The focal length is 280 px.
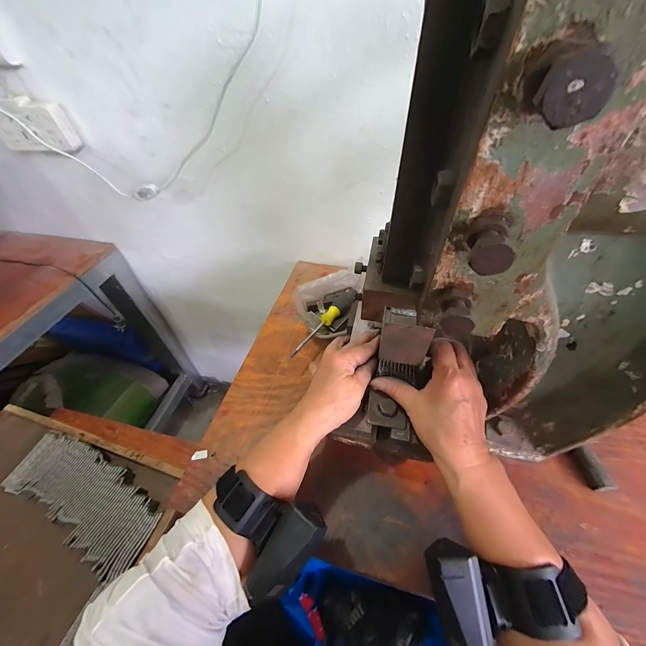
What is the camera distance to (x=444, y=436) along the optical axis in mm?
240

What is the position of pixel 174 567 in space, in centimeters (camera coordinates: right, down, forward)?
(-11.2, 18.5, 21.3)

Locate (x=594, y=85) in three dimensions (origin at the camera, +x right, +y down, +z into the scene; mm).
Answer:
(73, -64, 76)

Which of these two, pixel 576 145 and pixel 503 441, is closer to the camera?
pixel 576 145

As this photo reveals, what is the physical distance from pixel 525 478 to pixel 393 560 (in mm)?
188

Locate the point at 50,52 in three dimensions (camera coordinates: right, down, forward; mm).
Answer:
(-444, -440, 458)

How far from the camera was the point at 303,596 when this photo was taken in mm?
563

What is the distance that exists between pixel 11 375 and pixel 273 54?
4.558 feet

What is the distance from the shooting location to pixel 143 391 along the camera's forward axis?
1.034m

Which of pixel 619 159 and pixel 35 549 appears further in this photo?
pixel 35 549

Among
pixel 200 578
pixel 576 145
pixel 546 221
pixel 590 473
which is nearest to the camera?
pixel 576 145

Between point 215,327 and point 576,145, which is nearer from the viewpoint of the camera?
point 576,145

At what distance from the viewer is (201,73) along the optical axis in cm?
43.3

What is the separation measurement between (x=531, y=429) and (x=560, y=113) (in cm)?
38.4

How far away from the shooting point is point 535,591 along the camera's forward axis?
19.1 cm

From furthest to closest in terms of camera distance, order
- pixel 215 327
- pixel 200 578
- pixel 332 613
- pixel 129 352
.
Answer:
pixel 129 352, pixel 215 327, pixel 332 613, pixel 200 578

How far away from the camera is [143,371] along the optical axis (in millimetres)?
1077

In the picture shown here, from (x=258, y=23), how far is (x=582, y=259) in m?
0.462

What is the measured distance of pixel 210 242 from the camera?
28.24 inches

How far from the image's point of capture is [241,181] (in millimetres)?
561

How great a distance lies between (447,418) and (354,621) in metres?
0.739

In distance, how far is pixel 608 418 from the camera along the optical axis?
276 mm

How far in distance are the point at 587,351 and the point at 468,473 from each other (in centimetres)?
17.8
